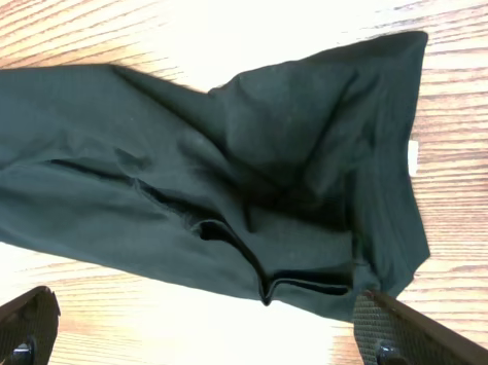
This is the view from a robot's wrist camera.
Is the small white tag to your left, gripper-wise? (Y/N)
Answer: N
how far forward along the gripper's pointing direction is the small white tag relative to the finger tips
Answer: 16.2 cm
